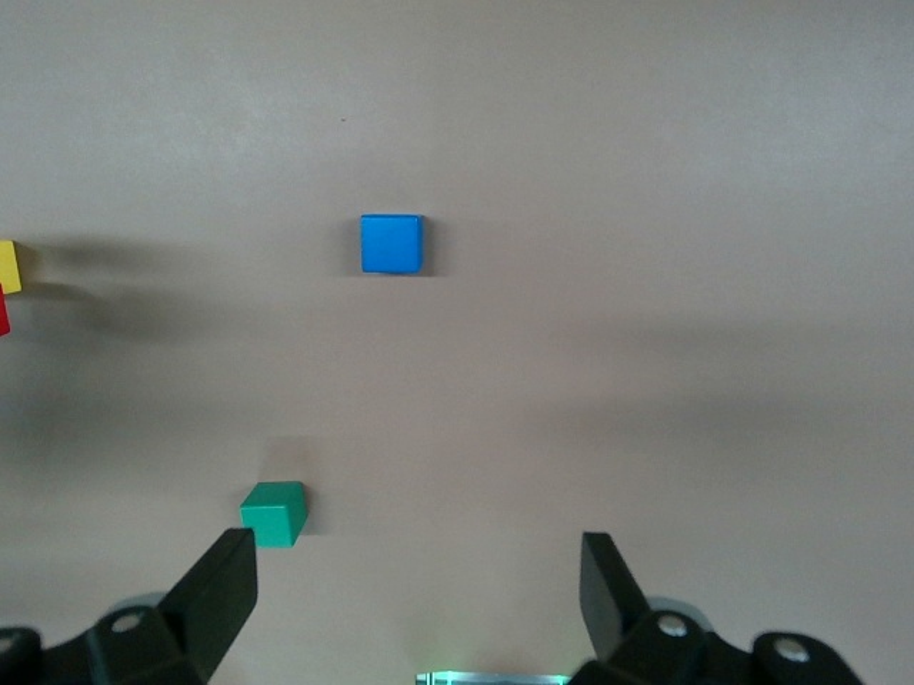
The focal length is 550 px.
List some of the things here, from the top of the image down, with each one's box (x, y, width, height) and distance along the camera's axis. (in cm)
blue cube: [361, 214, 62, 60], 48.2 cm
yellow cube: [0, 240, 21, 54], 53.3 cm
green cube: [240, 481, 67, 67], 55.4 cm

